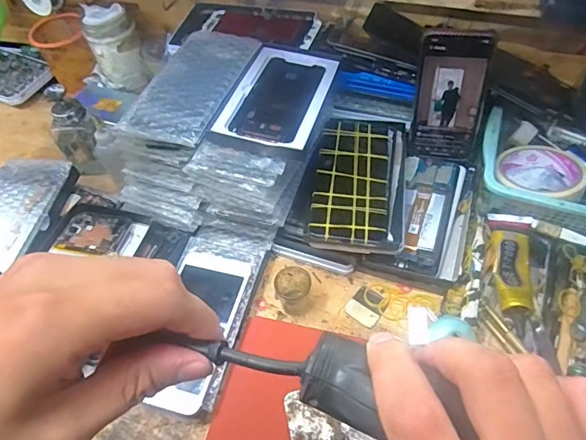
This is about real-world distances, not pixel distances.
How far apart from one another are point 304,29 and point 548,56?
290 millimetres

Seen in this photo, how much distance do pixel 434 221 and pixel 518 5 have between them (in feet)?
0.75

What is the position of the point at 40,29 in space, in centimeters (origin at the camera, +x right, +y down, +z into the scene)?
(-38.2, -28.8, 67.0)

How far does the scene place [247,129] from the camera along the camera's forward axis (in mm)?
426

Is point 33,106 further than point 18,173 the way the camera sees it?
Yes

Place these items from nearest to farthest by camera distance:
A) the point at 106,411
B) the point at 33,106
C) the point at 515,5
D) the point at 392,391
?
1. the point at 392,391
2. the point at 106,411
3. the point at 515,5
4. the point at 33,106

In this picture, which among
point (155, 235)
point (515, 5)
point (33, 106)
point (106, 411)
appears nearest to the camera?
point (106, 411)

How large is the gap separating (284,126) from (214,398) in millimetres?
264

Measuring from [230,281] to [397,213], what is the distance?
188mm

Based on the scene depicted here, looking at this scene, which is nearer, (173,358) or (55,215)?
(173,358)

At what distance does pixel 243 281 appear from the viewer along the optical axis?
0.45 meters

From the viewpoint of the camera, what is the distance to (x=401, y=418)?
15.6 centimetres

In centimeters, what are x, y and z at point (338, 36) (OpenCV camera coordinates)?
(5.5, -22.1, 52.8)

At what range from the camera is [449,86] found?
477mm

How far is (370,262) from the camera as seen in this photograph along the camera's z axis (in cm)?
47.4

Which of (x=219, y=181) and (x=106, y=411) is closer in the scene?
(x=106, y=411)

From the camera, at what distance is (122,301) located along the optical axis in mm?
173

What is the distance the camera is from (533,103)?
48.2 cm

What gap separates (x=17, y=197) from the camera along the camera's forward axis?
513mm

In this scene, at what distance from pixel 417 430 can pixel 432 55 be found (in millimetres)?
411

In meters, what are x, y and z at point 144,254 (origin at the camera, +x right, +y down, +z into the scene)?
(-0.163, 0.038, 0.485)

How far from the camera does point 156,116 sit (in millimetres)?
429

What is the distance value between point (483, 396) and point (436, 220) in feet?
1.11
